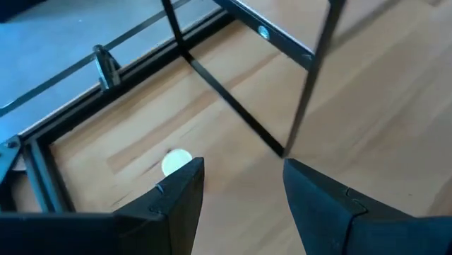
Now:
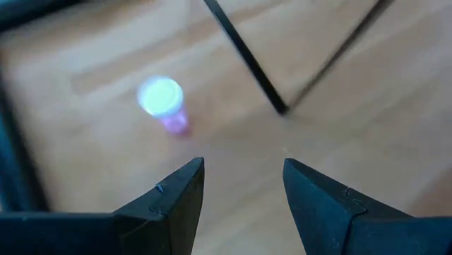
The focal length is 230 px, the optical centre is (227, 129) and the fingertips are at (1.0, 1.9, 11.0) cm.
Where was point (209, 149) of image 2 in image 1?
[224, 199]
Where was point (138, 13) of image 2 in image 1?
[152, 99]
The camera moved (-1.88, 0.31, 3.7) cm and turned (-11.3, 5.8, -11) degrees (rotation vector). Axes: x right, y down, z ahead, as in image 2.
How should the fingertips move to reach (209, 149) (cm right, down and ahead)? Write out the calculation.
Match in image 1: (224, 199)
Lens distortion: small
Corrected for the turn = (224, 199) rotated by (11.3, -5.8, 11) degrees = (193, 148)
Shift in x = 193 - 209 = -16 px
Pixels from centre = 193 - 227 = -34 px
Depth = (focal length * move right - pixels from centre * move ahead) / shift = (230 * (-1.88) - (-34) * 3.7) / (-16) = (-432.4 - (-125.8)) / (-16) = -306.6 / (-16) = 19.2 cm
Right of the camera = (x - centre x) * depth / focal length = (209 - 227) * 19.2 / 230 = -1.5 cm
Down from the camera = (y - centre y) * depth / focal length = (149 - 129) * 19.2 / 230 = 1.7 cm
Offset = (right, down, depth) - fingertips = (-1.5, 1.7, 19.2) - (1.0, 1.9, 11.0) = (-2.5, -0.2, 8.2) cm
Is that point where the fingertips would close? no
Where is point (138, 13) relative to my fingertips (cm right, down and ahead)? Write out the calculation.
Match in image 1: (152, 99)
Lens distortion: small, but the parallax is too slight for a reliable depth
Depth by eye ≈ 23.3 cm
Right of the camera ≈ -9.1 cm
Down from the camera ≈ -11.9 cm
Offset = (right, down, depth) - fingertips = (-9.1, -11.9, 23.3) - (1.0, 1.9, 11.0) = (-10.1, -13.8, 12.3) cm
Is that point where the fingertips would close? no
